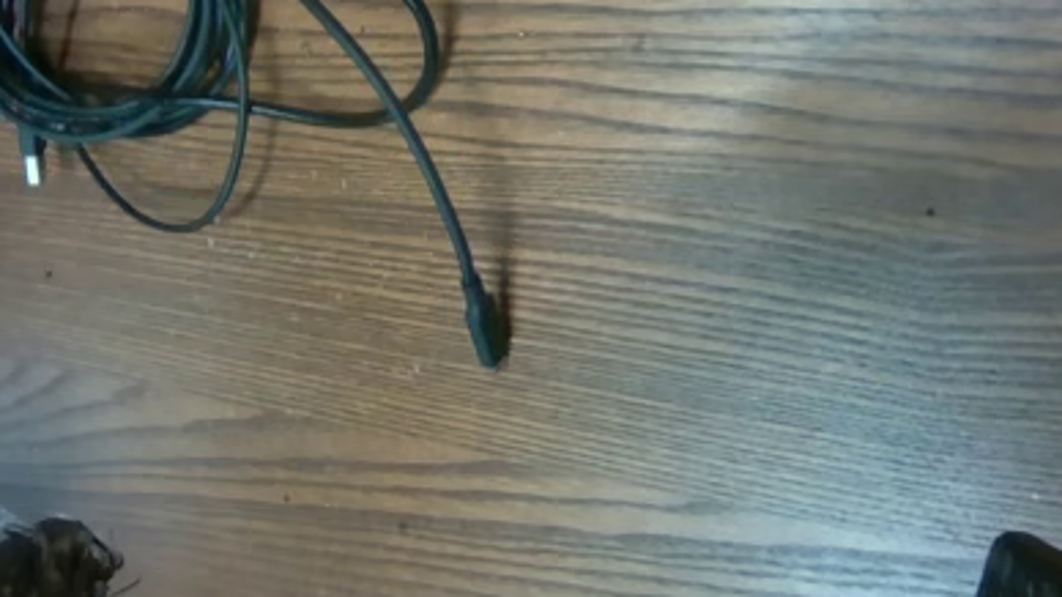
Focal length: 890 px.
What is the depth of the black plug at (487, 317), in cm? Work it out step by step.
Physical size ≈ 2.8 cm
Edges: (483, 287), (494, 368)
Size in the image = √((494 - 483)² + (368 - 287)²) = 82 px
Depth = focal length × physical size / size in the image = 890 × 2.8 / 82 = 30.4 cm
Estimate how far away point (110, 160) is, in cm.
35.6
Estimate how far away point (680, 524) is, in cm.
28.8
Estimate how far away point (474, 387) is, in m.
0.31
